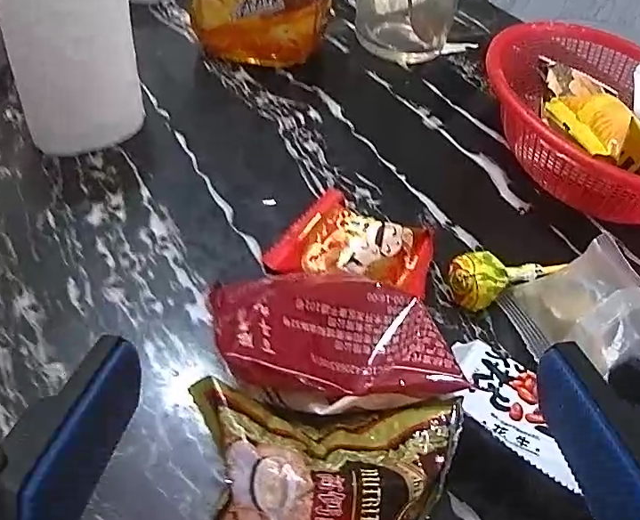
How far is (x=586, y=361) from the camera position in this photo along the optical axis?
10.0cm

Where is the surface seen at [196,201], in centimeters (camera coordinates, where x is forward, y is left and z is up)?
(28.7, 6.6, 3.0)

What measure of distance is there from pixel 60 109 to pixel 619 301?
0.30 meters

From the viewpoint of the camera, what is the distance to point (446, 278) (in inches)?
10.55

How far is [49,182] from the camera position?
0.29 m

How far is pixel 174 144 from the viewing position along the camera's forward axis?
0.31 meters

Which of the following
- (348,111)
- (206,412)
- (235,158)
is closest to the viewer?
(206,412)

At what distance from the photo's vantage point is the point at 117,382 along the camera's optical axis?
10.5cm

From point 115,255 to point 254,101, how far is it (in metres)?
0.14

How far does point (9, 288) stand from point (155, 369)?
0.295 feet

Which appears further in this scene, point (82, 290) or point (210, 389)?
point (82, 290)

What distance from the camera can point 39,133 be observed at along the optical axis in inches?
11.31

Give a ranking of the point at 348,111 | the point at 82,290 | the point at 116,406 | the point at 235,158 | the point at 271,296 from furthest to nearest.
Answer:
the point at 348,111
the point at 235,158
the point at 82,290
the point at 271,296
the point at 116,406

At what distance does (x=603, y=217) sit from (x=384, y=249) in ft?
0.48

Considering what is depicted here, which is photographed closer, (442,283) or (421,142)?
(442,283)

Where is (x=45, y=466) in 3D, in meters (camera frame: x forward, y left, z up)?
(0.075, 0.043, -0.034)

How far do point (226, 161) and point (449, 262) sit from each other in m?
0.14

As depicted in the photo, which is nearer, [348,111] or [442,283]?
[442,283]

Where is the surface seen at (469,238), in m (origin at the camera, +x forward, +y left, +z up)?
(0.286, -0.080, 0.011)

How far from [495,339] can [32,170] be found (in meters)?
0.27

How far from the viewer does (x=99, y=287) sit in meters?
0.25

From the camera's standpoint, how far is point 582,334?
20.8cm

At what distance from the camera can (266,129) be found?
0.33m
